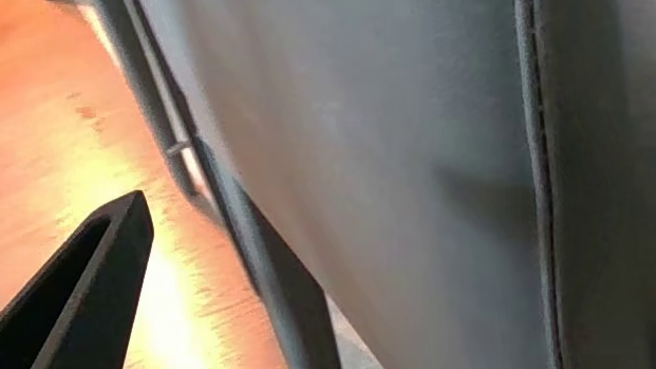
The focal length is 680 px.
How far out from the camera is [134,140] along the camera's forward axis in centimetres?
152.5

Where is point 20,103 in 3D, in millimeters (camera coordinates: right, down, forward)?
(-804, -210, 1828)

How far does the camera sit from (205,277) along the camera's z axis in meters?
1.136

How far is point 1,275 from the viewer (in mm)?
1279

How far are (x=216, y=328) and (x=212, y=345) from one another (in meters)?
0.032

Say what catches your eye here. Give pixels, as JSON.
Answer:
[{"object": "backrest", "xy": [370, 57]}]

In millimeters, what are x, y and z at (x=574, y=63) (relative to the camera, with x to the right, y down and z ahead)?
(38, -19, 104)

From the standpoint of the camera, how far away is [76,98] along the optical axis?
5.750 ft

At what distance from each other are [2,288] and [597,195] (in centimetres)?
131.5

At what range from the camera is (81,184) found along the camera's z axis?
1.443 metres

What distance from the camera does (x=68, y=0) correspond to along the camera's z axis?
92.24 inches

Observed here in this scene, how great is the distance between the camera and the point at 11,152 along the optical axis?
1.629 meters

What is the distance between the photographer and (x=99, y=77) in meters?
1.818
